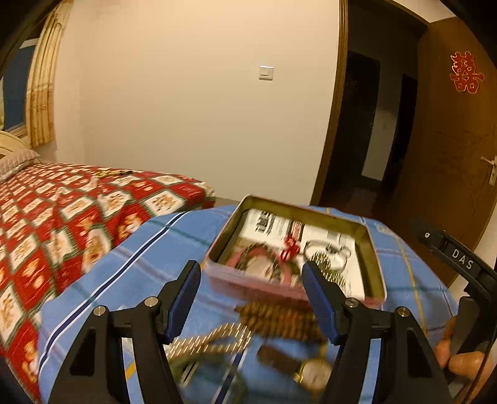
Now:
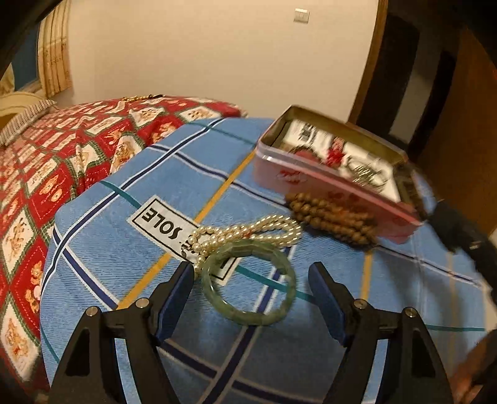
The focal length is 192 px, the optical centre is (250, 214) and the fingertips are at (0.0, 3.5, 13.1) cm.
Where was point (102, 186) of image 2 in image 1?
[76, 292]
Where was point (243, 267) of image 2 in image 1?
[200, 372]
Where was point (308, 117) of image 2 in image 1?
[265, 205]
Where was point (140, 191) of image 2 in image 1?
[109, 300]
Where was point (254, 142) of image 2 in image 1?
[209, 245]
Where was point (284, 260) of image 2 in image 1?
[233, 367]
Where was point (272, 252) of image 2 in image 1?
[223, 361]
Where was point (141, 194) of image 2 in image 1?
[110, 303]
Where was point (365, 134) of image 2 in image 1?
[325, 213]
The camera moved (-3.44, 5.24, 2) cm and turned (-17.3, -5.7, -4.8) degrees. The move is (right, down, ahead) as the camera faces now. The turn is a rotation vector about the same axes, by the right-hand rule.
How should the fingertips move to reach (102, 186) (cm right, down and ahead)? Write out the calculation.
Same point in image 1: (76, 292)
Lens distortion: too large to triangulate
Depth ≈ 15.0 cm
Right of the camera ≈ -15.1 cm
Down from the camera ≈ -2.8 cm
From the fingertips = (right, down, depth) − fingertips = (-15.1, -2.8, 15.0) − (0.0, 3.5, 13.1) = (-15.1, -6.3, 1.9) cm
Between the fingers? no
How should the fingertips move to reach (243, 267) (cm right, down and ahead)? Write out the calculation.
Same point in image 1: (200, 372)
Lens distortion: too large to triangulate
Depth ≈ 14.2 cm
Right of the camera = (x − centre x) × depth / focal length = (243 − 250) × 14.2 / 192 = -0.5 cm
Down from the camera = (y − centre y) × depth / focal length = (267 − 214) × 14.2 / 192 = 3.9 cm
From the fingertips = (right, down, depth) − fingertips = (-0.5, 3.9, 14.2) − (0.0, 3.5, 13.1) = (-0.5, 0.4, 1.1) cm
Between the fingers? maybe
